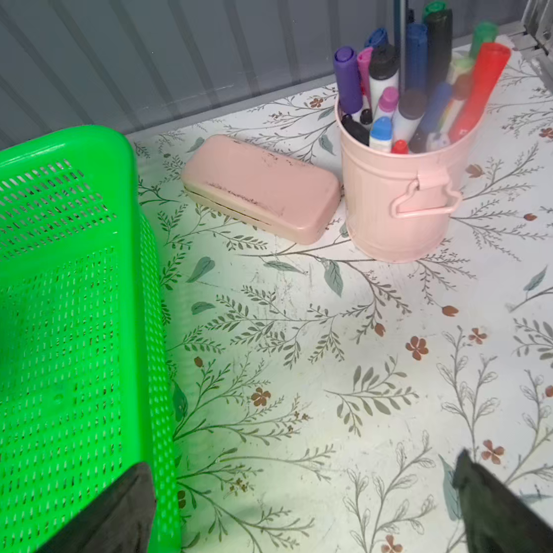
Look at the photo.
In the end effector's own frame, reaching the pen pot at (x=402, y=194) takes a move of 0.060m right, 0.042m up and 0.164m forward.
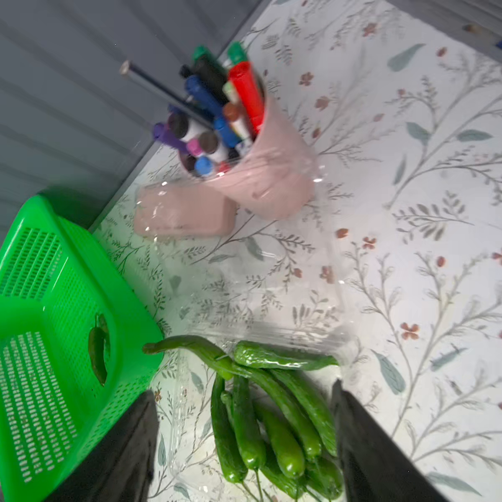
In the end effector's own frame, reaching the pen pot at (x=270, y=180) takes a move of 0.017m right, 0.028m up and 0.175m forward.
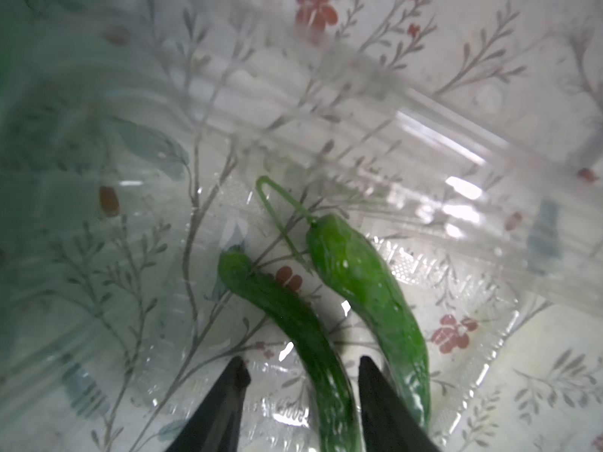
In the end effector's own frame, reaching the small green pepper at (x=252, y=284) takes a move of 0.017m left, 0.027m up and 0.012m forward.
